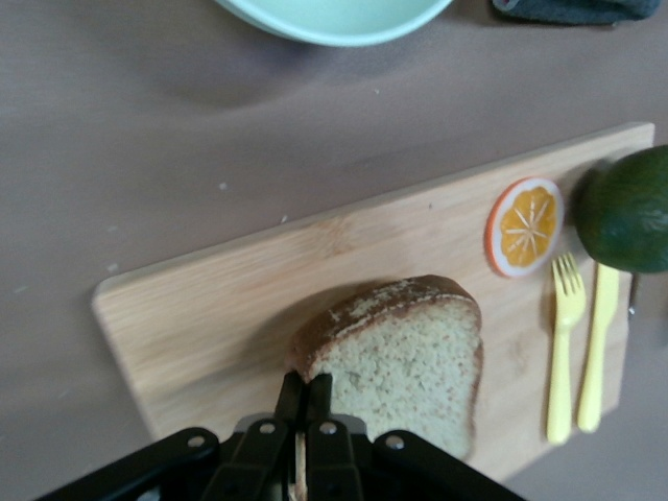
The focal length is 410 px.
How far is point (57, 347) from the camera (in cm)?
16.1
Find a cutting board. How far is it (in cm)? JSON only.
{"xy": [198, 324], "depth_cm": 16.8}
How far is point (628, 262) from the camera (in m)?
0.215
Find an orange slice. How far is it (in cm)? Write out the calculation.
Location: (525, 221)
Endpoints: (504, 275), (543, 178)
Apparent size = √((543 − 504)² + (275 − 178)²) = 105 px
True size ≈ 5.8 cm
Distance from the camera = focal length × true size ÷ apparent size = 410 × 5.8 ÷ 105 = 22.6 cm
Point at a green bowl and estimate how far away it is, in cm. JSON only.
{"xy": [339, 23], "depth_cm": 13.5}
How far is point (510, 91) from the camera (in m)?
0.219
